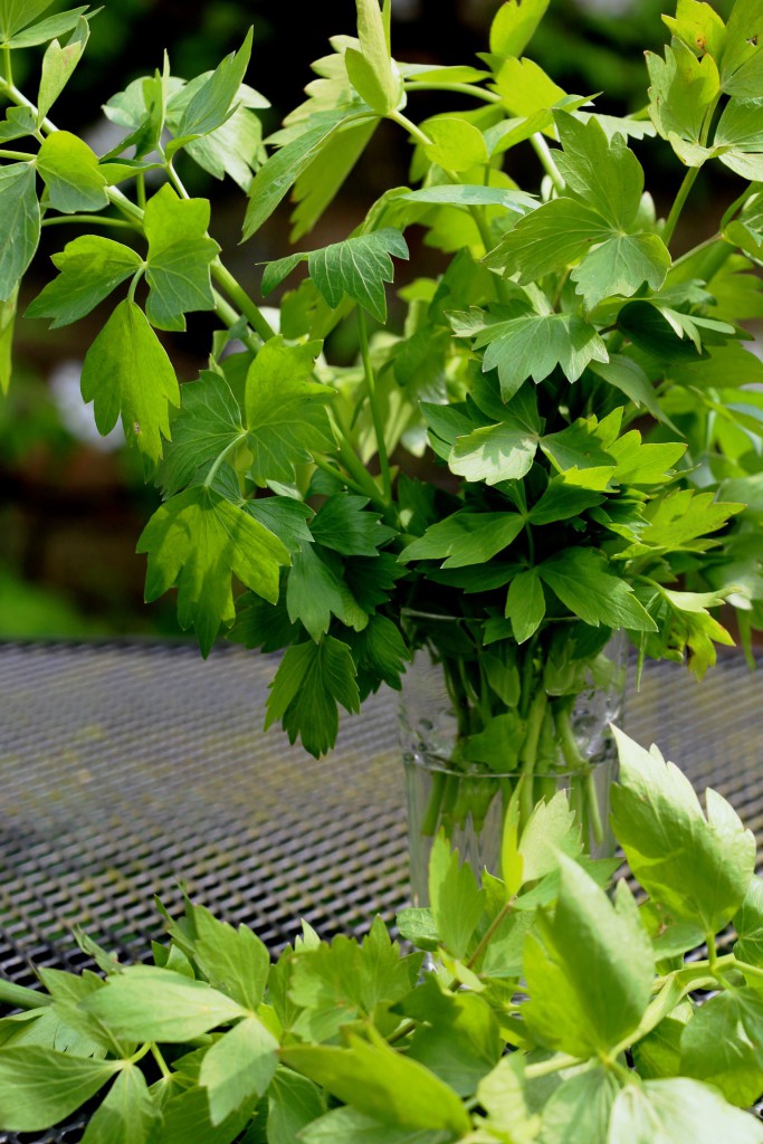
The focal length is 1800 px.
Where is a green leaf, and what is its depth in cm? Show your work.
Pixel: (680, 841)
Opposite edges: (617, 731), (731, 916)
Apparent size = √((731 - 617)² + (916 - 731)²) = 217 px
Real size ≈ 7.1 cm
Distance from the camera = focal length · real size / apparent size = 1800 · 7.1 / 217 = 58.9 cm
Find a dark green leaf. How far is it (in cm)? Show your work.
Pixel: (208, 559)
Opposite edges: (164, 504), (272, 602)
Apparent size = √((272 - 164)² + (602 - 504)²) = 146 px
Real size ≈ 5.1 cm
Distance from the camera = focal length · real size / apparent size = 1800 · 5.1 / 146 = 62.9 cm
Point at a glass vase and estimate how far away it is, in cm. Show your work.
Pixel: (504, 735)
Opposite edges: (412, 901), (600, 632)
Apparent size = √((600 - 412)² + (901 - 632)²) = 328 px
Real size ≈ 13.3 cm
Distance from the camera = focal length · real size / apparent size = 1800 · 13.3 / 328 = 73.0 cm
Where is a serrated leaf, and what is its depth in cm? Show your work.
Pixel: (573, 962)
Opposite edges: (582, 1056), (591, 879)
Apparent size = √((591 - 582)² + (1056 - 879)²) = 177 px
Real size ≈ 5.1 cm
Distance from the camera = focal length · real size / apparent size = 1800 · 5.1 / 177 = 51.9 cm
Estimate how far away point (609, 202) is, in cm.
63.8
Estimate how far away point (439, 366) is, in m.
0.759
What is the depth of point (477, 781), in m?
0.733
